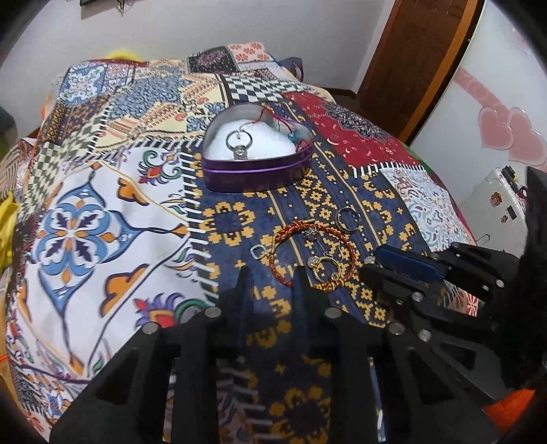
What's the depth of the spot at pixel (172, 188) in this frame? Answer: about 166 millimetres
Compare the depth of the spot at pixel (360, 229) and the spot at pixel (151, 98). Which is farther? Answer: the spot at pixel (151, 98)
Which one's nearer, the spot at pixel (290, 151) or the spot at pixel (114, 223)? Answer: the spot at pixel (114, 223)
